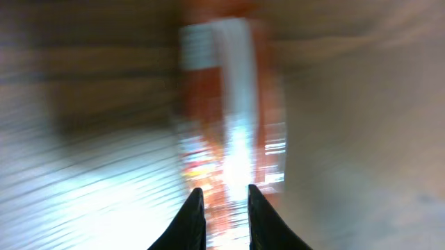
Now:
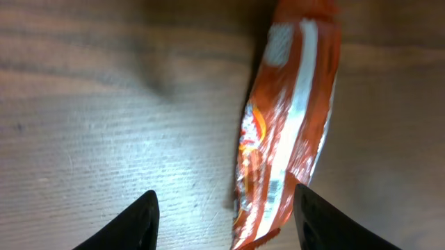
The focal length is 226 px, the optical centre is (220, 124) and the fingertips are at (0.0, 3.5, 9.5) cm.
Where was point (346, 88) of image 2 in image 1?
[289, 84]
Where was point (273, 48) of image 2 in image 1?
[192, 55]
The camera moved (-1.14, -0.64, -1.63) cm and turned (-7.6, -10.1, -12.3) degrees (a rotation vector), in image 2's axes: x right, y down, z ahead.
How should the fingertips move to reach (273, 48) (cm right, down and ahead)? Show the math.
Same point in image 1: (192, 55)
Lens distortion: small
With the camera's turn undone = (192, 55) rotated by (7.6, 10.1, 12.3) degrees = (251, 21)
Parallax in y = 21 − 48 = -27 px
Pixels from centre = 21 − 124 = -103 px
Depth = (focal length × move down − pixels from centre × move ahead) / parallax = (226 × (-0.64) − (-103) × (-1.63)) / (-27) = (-144.64 − 167.89) / (-27) = -312.53 / (-27) = 11.6 cm
Right of the camera = (x − centre x) × depth / focal length = (273 − 220) × 11.6 / 226 = 2.7 cm
Down from the camera = (y − centre y) × depth / focal length = (48 − 124) × 11.6 / 226 = -3.9 cm
From the fingertips = (right, down, depth) − fingertips = (2.7, -3.9, 11.6) − (0.0, 3.5, 9.5) = (2.7, -7.4, 2.1) cm
Between the fingers? no
